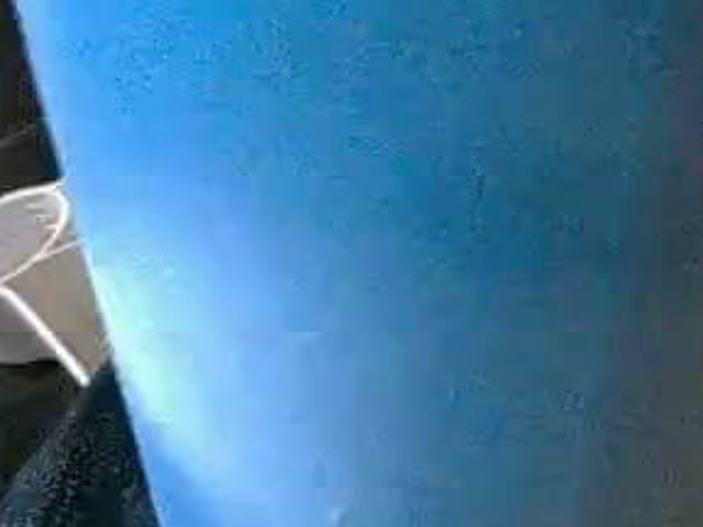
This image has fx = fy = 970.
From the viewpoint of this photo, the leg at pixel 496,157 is 1.6 inches away.
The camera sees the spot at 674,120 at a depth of 1.6 inches.
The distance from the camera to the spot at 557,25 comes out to 1.5 inches.
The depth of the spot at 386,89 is 1.6 inches.
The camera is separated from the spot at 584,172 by 1.6 inches.
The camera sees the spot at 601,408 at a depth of 2.0 inches.
